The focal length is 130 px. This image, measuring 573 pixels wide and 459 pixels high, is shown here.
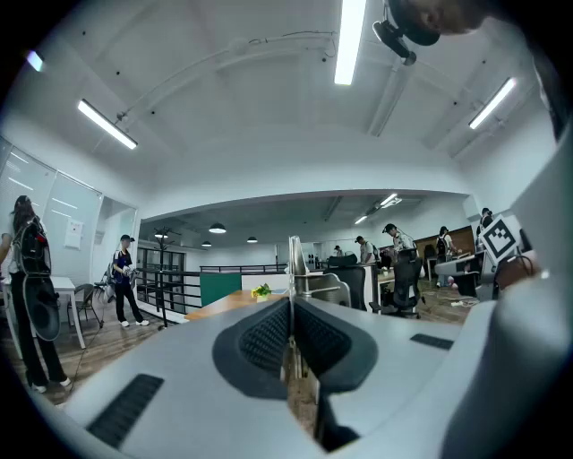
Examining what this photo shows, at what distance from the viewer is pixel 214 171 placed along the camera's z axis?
230.4 centimetres

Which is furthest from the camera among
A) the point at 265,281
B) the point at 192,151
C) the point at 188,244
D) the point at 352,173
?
the point at 188,244

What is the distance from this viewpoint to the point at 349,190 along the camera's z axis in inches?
77.00

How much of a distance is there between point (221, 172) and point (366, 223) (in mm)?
5922

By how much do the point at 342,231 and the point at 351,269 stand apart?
468.6cm

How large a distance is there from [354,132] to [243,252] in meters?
5.896

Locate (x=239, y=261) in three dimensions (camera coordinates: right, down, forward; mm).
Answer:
(-2204, 1460, 5933)

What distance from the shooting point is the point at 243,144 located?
2.352 metres

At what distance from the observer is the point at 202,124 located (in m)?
2.041

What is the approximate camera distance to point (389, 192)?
77.21 inches

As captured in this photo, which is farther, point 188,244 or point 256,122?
point 188,244

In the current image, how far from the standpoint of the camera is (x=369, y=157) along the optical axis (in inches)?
79.97

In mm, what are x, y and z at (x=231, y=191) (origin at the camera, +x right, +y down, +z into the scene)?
(-948, -647, 2148)

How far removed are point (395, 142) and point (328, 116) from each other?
4.825 feet

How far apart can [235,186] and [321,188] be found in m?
1.418

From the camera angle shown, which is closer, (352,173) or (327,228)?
(352,173)

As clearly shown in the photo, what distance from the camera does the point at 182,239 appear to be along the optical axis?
5035 mm

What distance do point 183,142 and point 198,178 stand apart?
44.56 inches

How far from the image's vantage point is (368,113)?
72.99 inches

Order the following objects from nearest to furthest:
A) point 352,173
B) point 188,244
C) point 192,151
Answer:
1. point 352,173
2. point 192,151
3. point 188,244

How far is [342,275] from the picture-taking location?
1557 millimetres

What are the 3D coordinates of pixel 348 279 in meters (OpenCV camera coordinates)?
(0.747, 0.607, 1.515)
